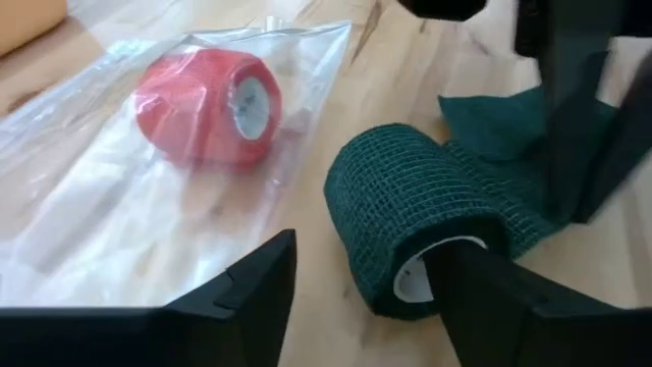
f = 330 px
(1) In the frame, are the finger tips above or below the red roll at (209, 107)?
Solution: below
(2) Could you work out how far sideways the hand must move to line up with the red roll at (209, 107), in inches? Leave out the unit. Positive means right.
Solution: -2.5
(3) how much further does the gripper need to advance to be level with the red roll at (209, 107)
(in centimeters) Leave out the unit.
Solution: 5.7
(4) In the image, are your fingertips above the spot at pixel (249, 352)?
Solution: yes
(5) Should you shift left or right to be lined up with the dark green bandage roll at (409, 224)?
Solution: right
